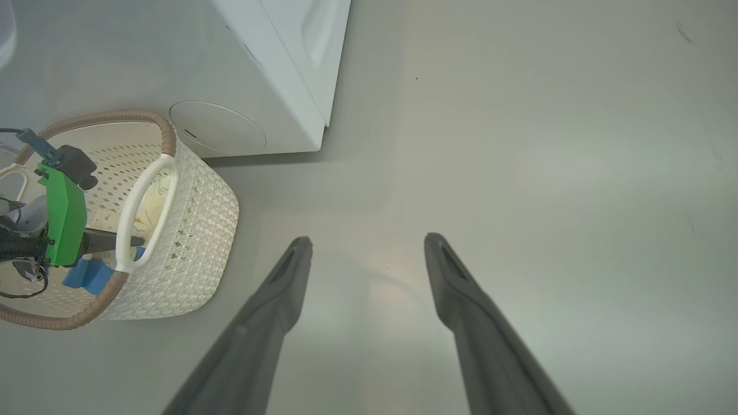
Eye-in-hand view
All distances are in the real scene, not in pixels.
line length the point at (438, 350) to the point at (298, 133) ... 28 cm.
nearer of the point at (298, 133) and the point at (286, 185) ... The point at (298, 133).
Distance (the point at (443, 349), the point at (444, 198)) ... 16 cm.
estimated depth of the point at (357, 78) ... 44 cm.
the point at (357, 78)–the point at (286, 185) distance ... 20 cm.
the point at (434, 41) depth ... 43 cm.
